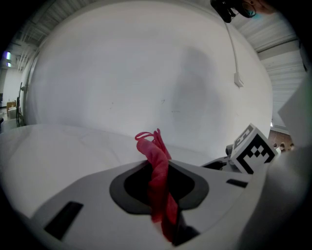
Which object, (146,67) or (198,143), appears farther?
(198,143)

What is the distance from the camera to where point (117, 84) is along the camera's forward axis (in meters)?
0.303

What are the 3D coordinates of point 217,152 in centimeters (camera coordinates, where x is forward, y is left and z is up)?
(41.2, -42.7, -19.9)

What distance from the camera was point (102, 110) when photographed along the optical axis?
0.316m

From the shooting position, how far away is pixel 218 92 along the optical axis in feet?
1.140

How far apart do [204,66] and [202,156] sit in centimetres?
53.3

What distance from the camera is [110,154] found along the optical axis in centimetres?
20.4

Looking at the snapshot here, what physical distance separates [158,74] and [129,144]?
350 millimetres

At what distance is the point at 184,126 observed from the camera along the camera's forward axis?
0.364 meters

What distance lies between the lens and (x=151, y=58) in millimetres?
293

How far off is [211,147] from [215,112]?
0.721 feet

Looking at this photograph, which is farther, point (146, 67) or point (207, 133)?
point (207, 133)

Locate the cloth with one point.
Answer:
[158,165]

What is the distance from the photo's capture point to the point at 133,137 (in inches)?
13.87

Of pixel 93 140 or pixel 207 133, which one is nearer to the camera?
pixel 93 140

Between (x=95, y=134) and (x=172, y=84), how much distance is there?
42.7cm

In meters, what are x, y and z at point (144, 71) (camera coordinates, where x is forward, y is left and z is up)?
(0.304, 0.059, 0.254)

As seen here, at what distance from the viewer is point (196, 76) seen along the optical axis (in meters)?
0.324
